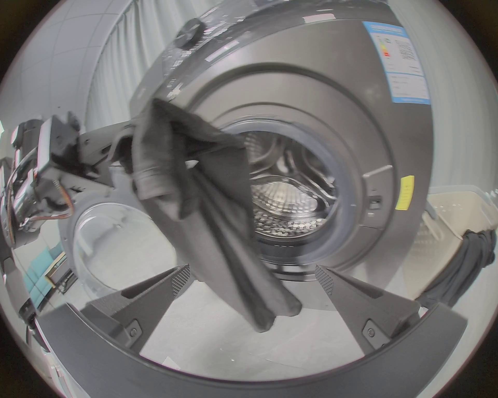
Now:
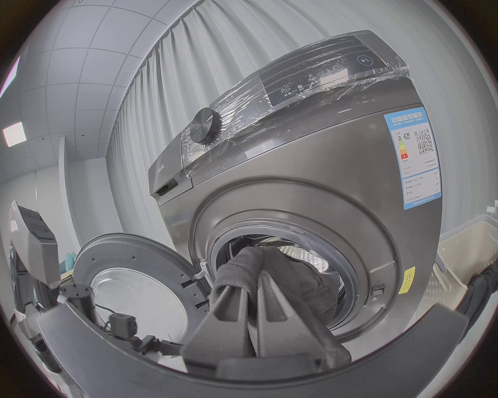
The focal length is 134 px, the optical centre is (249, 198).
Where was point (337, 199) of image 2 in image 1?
[324, 84]
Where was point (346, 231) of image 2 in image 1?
[336, 120]
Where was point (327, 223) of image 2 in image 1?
[316, 112]
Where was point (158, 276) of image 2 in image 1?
[141, 206]
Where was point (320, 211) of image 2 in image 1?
[308, 98]
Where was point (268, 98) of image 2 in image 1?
[254, 3]
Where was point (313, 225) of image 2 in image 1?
[301, 114]
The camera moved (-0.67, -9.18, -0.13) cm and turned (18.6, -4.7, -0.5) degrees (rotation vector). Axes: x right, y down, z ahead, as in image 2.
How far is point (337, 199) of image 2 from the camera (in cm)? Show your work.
Same point in image 1: (324, 84)
Lens distortion: too large to triangulate
Depth by eye ≈ 14.5 cm
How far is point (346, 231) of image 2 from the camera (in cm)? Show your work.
Same point in image 1: (336, 120)
Lens distortion: too large to triangulate
Depth by eye ≈ 14.9 cm
